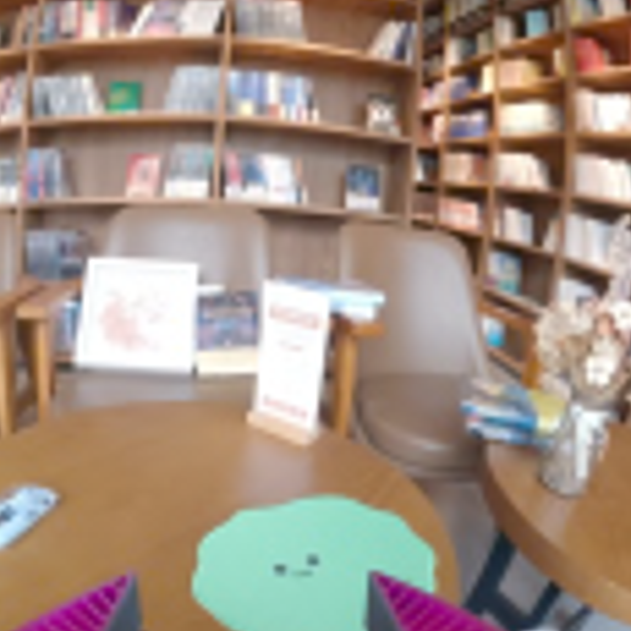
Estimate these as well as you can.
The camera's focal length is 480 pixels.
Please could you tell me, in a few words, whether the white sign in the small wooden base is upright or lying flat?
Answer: Standing upright
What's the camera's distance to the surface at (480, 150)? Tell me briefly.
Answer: Estimated at 11.9 feet.
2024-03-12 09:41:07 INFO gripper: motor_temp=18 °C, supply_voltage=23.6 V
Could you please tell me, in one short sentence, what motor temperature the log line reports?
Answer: The log line reports a motor temperature of 18 °C.
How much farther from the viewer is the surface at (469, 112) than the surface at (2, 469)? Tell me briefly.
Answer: By about 10.3 feet.
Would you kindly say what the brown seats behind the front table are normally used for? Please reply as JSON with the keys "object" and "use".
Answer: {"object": "chair", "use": "sitting on"}
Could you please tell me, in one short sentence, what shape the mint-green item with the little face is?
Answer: It is roughly round with a wavy, scalloped edge.
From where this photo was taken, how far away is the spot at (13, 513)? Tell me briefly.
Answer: It's roughly 1.3 feet from the lens.
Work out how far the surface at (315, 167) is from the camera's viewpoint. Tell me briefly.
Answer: 7.7 feet.
